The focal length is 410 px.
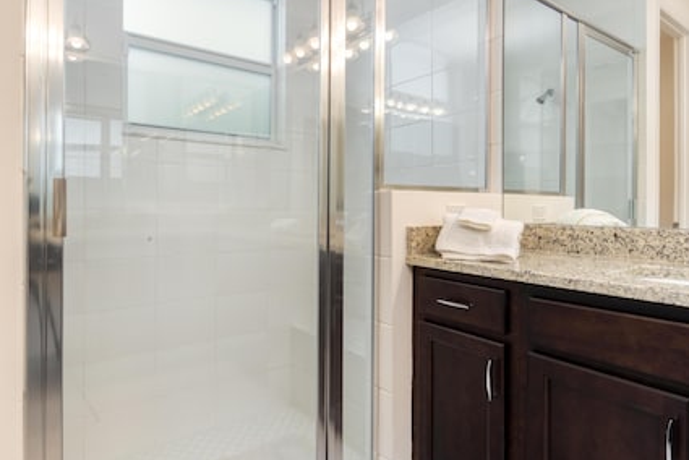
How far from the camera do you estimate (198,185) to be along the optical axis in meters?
1.64

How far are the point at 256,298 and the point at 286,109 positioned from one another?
85 centimetres

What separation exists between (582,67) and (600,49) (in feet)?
0.27

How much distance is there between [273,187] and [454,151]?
861 millimetres

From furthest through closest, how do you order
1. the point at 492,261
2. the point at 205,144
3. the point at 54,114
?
the point at 205,144, the point at 492,261, the point at 54,114

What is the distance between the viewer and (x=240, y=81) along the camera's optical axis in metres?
1.75

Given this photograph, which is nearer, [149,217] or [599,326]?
[599,326]

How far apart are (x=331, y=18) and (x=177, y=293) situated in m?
1.24

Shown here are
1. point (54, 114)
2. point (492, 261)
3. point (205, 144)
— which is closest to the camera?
point (54, 114)

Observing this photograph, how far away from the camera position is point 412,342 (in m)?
1.53

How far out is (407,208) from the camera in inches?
59.5

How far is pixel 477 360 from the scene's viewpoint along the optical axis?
4.30 ft

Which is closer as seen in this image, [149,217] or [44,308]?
[44,308]

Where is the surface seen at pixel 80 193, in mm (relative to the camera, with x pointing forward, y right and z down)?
(1322, -890, -126)

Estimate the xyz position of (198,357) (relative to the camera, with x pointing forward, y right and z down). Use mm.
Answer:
(1779, -637, 541)

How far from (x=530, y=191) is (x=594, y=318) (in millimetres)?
920

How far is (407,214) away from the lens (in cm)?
151

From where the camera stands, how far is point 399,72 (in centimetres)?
184

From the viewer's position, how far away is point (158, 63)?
5.03ft

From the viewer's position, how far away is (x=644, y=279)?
42.8 inches

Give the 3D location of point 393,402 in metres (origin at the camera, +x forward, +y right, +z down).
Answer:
(1.50, 0.16, 0.60)

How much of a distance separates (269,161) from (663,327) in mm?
1393

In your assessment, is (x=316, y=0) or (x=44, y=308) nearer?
(x=44, y=308)
